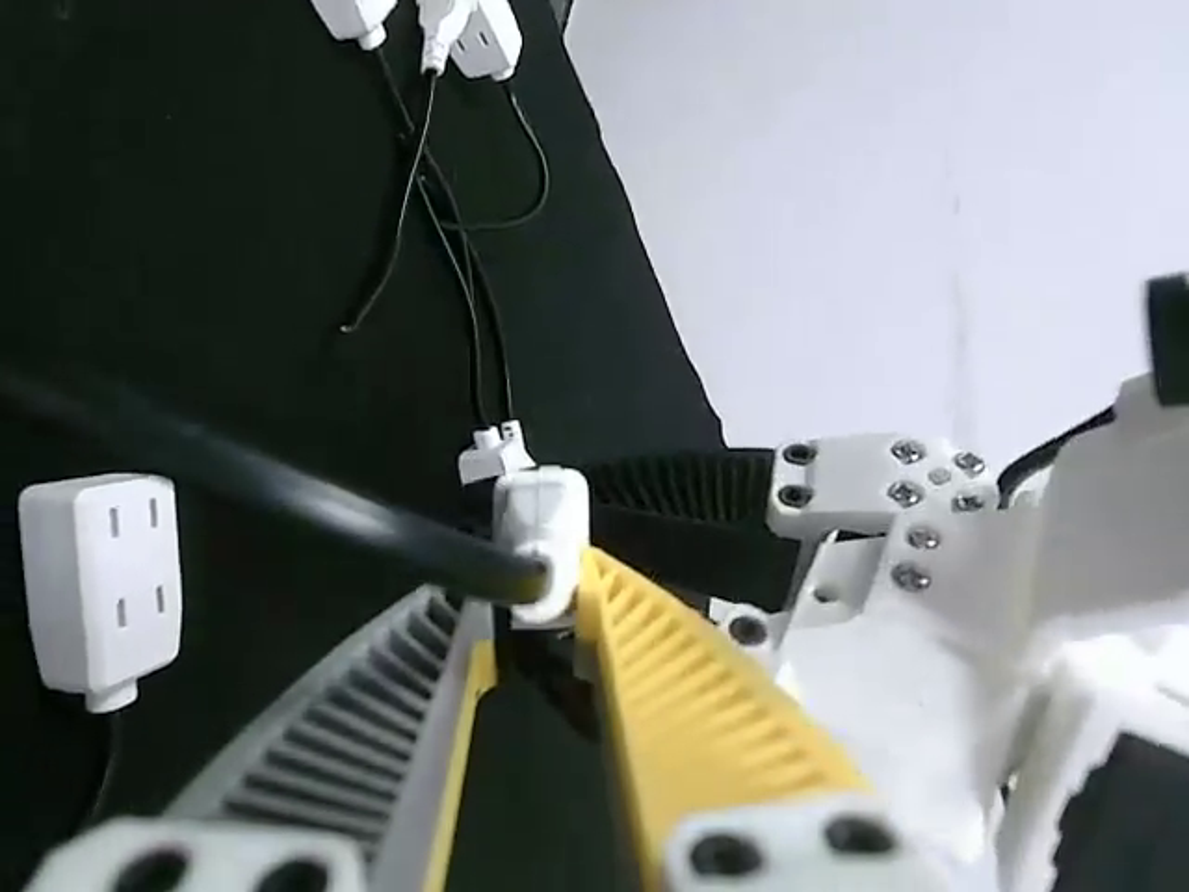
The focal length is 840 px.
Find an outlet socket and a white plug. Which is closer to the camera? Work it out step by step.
Outlet socket: pixel (103, 582), depth ≈ 19.3 cm
White plug: pixel (541, 526), depth ≈ 11.9 cm
Depths: 11.9 < 19.3
Closer: white plug
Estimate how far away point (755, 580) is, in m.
0.15
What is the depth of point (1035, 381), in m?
0.75
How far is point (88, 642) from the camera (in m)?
0.19
